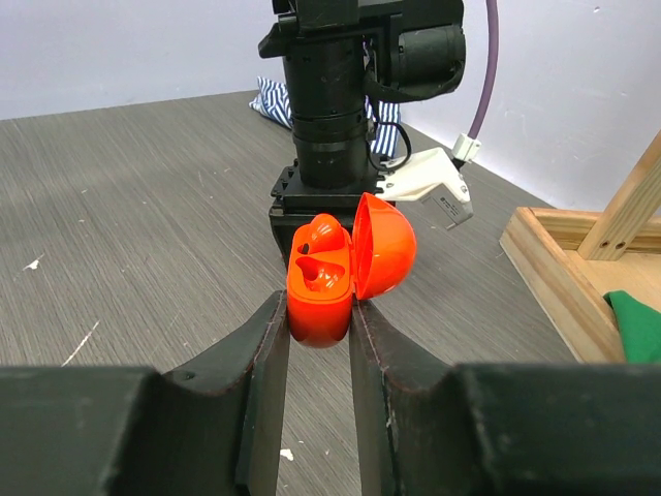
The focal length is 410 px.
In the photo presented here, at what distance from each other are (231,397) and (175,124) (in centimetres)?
62.3

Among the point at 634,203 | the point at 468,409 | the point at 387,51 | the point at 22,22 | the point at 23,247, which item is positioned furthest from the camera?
the point at 22,22

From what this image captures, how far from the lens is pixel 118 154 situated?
1.700 ft

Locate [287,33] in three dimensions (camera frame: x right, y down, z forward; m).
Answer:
(-0.023, -0.135, 0.248)

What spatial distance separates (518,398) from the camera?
32 millimetres

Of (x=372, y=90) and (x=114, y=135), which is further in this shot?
(x=114, y=135)

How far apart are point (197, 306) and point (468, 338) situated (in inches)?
9.51

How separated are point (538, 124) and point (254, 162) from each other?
41.8 cm

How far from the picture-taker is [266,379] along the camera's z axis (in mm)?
92

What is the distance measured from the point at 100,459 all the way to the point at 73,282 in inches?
14.75

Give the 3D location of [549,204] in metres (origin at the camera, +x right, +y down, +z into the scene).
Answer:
(0.340, -0.073, 0.608)

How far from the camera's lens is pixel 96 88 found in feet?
2.114

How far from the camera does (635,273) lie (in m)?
0.471

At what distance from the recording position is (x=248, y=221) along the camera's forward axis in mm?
449

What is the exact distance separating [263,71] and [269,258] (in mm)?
557

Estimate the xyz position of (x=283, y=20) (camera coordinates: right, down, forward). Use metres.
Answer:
(-0.025, -0.141, 0.243)

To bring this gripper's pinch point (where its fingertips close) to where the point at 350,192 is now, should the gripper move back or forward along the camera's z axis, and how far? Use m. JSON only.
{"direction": "forward", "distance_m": 0.157}

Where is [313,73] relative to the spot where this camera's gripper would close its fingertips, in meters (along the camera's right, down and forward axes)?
(-0.005, -0.133, 0.112)

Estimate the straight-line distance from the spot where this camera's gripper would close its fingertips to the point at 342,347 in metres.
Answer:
0.198

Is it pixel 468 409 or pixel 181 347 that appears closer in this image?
pixel 468 409

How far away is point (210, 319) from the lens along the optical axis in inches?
13.38

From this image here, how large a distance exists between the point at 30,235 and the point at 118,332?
0.522ft

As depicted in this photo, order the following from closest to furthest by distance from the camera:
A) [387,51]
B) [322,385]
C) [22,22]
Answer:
[387,51]
[322,385]
[22,22]

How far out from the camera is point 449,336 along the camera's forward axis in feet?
1.192

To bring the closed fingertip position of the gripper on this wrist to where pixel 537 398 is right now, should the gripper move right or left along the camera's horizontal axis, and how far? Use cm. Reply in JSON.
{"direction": "right", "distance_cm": 1.9}

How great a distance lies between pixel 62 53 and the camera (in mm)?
591

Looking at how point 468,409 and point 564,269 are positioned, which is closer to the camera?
point 468,409
